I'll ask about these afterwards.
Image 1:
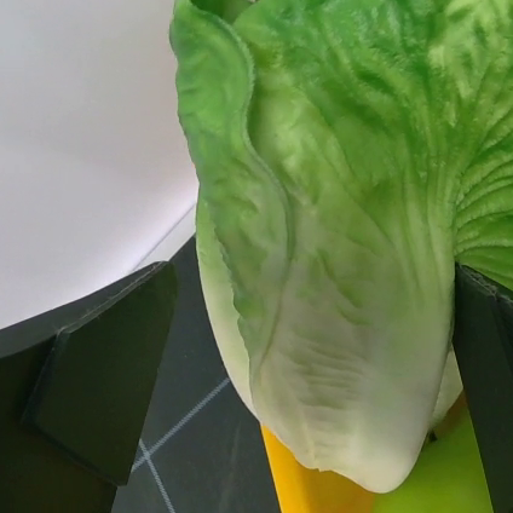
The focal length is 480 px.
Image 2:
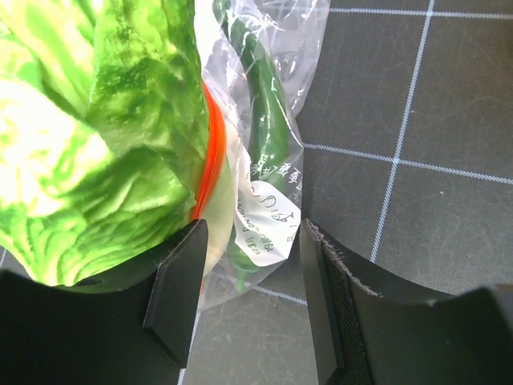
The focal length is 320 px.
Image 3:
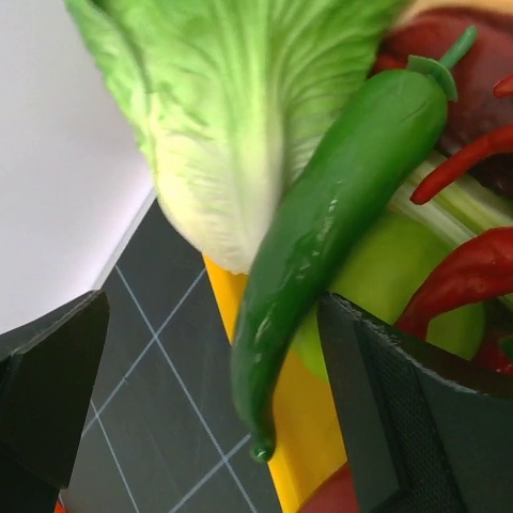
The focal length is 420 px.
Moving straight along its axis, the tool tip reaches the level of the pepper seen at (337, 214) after 0.9 cm.
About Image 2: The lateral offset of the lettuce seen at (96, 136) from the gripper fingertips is 4.0 cm left.
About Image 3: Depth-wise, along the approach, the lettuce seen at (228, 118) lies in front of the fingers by 4.5 cm.
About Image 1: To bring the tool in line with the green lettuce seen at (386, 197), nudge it right.
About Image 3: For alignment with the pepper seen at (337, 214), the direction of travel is right.
